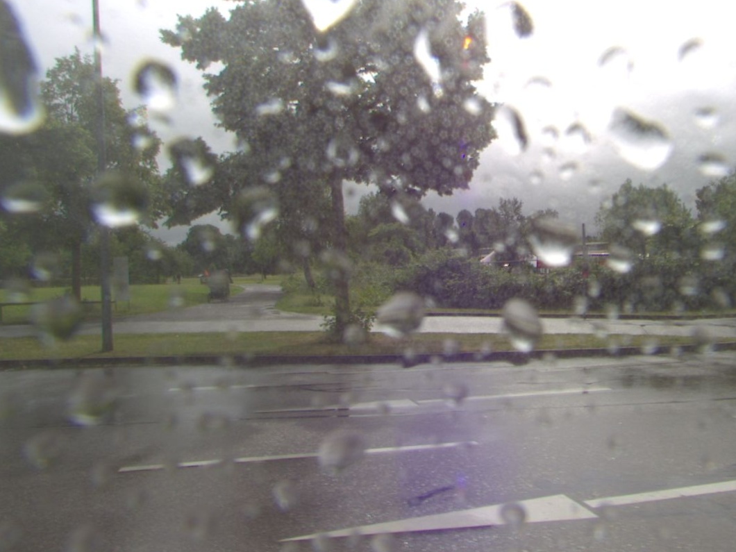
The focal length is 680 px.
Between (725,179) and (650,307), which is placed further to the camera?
(725,179)

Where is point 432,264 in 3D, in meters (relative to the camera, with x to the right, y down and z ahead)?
(2.83, -0.49, 29.03)

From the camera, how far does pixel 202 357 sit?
1390cm

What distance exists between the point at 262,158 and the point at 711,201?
26313 millimetres

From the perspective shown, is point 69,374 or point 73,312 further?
point 73,312

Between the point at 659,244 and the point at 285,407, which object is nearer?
the point at 285,407

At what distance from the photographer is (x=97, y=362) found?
14.2 meters

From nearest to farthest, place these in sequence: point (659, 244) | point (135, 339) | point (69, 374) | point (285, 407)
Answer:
point (285, 407), point (69, 374), point (135, 339), point (659, 244)

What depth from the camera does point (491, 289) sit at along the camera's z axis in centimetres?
2678

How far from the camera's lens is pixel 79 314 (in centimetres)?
2417

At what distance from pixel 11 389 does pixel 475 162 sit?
31.5 ft

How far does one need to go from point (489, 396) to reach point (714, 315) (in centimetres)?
1426

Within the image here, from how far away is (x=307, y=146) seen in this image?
1547 centimetres

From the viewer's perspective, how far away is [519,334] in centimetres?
1683

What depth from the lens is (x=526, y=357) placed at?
43.5 feet

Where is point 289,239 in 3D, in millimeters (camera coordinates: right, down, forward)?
(-4865, -2245, 44458)

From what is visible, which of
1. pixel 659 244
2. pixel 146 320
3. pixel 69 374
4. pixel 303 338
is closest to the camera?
pixel 69 374

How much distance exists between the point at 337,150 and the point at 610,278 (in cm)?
1292

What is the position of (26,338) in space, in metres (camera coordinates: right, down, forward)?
(-8.50, 1.54, 18.46)

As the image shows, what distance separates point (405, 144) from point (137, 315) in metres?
13.7

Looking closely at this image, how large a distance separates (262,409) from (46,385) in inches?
186

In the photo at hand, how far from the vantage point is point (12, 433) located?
759cm

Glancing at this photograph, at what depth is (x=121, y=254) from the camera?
28167 millimetres
